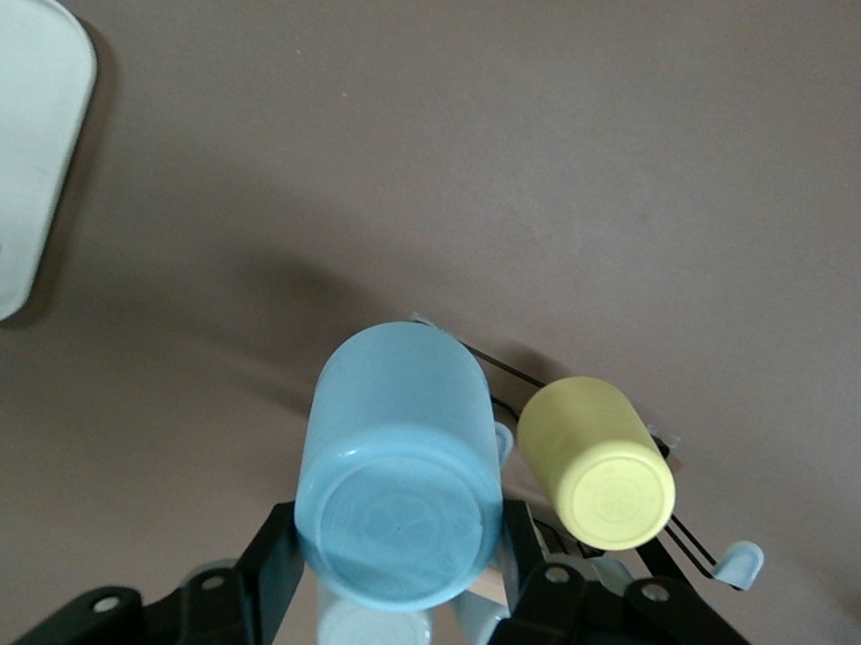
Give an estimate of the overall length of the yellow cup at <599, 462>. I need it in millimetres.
around 100 mm
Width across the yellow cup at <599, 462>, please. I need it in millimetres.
around 64 mm
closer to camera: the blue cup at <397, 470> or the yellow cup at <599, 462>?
the blue cup
